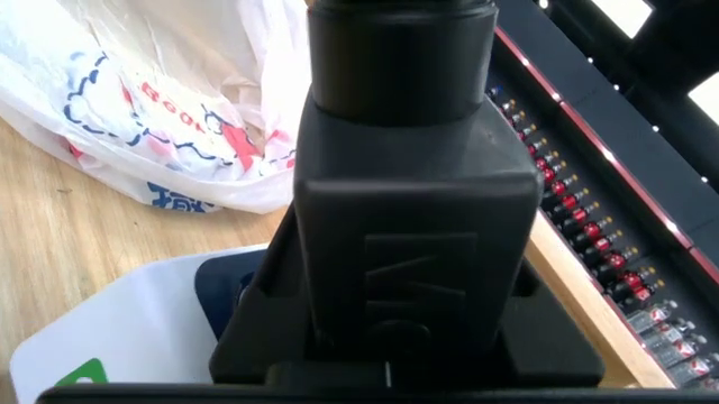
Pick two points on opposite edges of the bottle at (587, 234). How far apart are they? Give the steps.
Physical span ≈ 21.1 cm
Endpoints: (575, 247), (604, 218)
Span in the image = sqrt((604 - 575)^2 + (247 - 218)^2) = 41 px
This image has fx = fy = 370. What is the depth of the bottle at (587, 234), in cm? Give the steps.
Depth = focal length * physical span / span in the image = 370 * 21.1 / 41 = 190.4 cm
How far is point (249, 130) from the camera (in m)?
0.348
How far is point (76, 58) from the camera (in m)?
0.167
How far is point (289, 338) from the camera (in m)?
0.069
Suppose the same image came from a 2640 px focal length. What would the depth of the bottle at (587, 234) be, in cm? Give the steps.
Depth = focal length * physical span / span in the image = 2640 * 21.1 / 41 = 1358.6 cm
